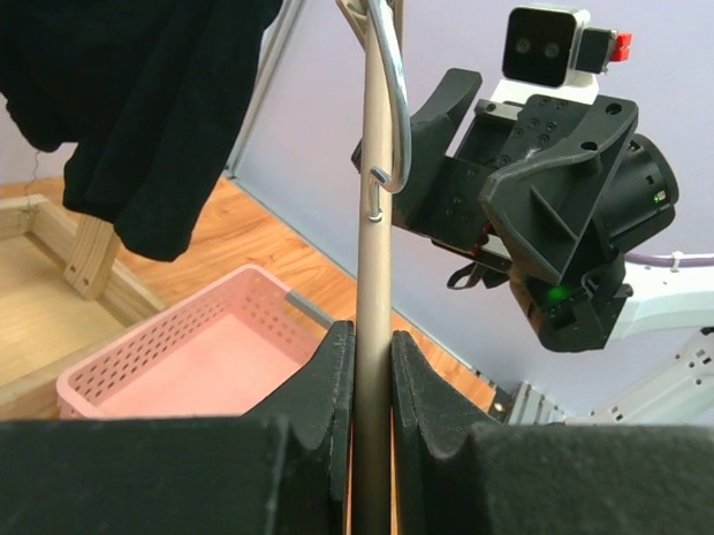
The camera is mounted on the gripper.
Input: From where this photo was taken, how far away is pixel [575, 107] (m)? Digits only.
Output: 0.261
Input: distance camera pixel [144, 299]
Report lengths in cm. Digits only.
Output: 56.1
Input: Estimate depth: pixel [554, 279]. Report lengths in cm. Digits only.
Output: 23.2
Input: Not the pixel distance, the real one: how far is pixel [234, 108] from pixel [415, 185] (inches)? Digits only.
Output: 4.2
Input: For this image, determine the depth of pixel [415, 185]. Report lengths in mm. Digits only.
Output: 269
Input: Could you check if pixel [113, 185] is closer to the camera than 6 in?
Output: No.
